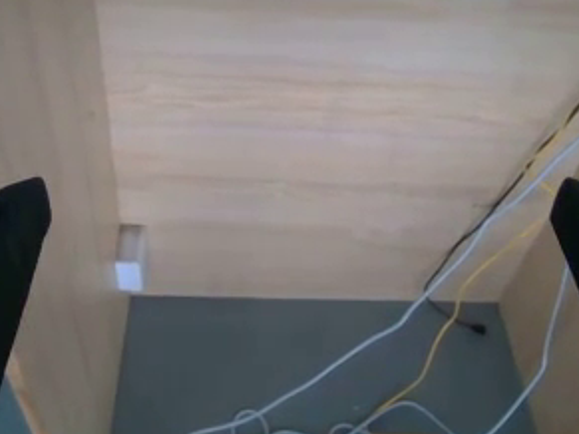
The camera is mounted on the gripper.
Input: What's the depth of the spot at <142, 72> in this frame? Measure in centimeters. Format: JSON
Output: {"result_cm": 91.0}
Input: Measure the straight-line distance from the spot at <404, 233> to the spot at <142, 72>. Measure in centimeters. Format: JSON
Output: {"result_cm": 54.7}
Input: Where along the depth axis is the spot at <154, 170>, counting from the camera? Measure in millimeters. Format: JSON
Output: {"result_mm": 1045}
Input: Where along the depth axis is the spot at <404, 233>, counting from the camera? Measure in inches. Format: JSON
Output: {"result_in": 47.3}
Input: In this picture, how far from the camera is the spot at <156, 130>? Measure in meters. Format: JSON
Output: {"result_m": 0.985}
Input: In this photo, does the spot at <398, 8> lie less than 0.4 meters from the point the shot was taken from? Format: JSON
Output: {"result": false}
